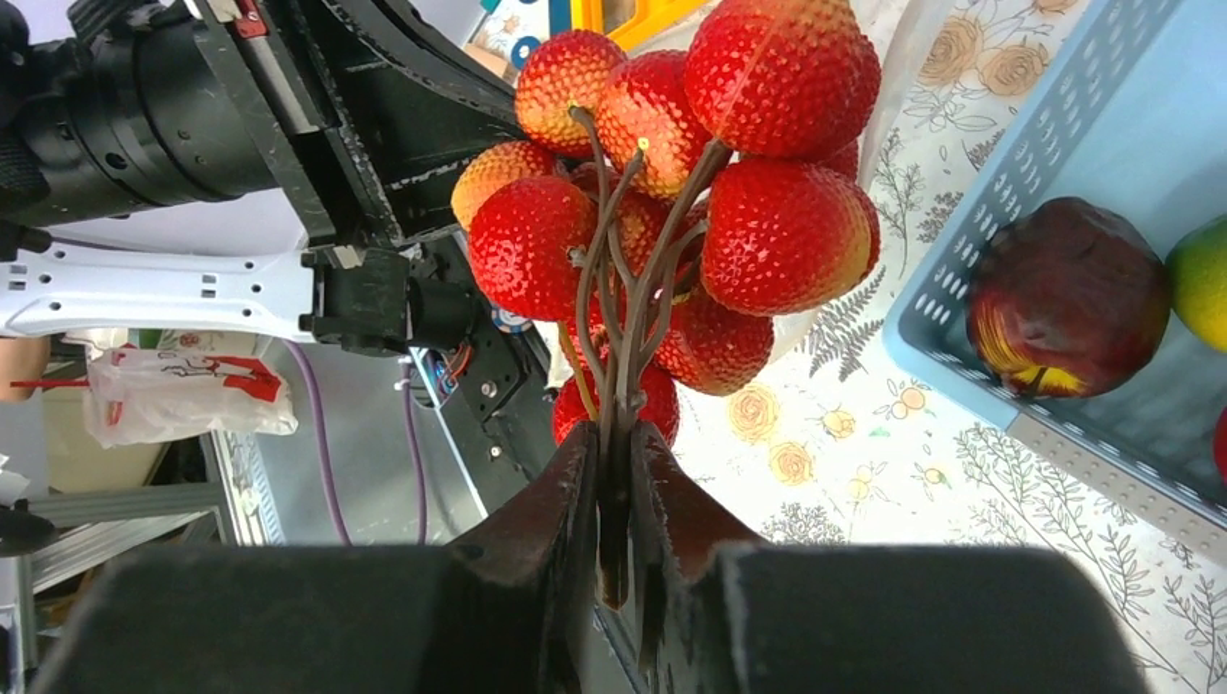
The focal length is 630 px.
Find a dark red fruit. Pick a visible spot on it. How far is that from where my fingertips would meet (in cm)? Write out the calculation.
Where the fingertips would meet: pixel (616, 431), depth: about 14.9 cm
Dark red fruit: pixel (1068, 297), depth: about 24.8 cm
Forward = object depth - fingertip depth = 24.8 - 14.9 = 9.9 cm
Right of the fingertips: about 18.1 cm
Down from the fingertips: about -4.1 cm
Total distance = sqrt(forward^2 + right^2 + down^2) = sqrt(9.9^2 + 18.1^2 + (-4.1)^2) = 21.0 cm
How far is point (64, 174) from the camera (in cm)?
19.9
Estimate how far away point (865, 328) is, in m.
0.368
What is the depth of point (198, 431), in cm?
70.2
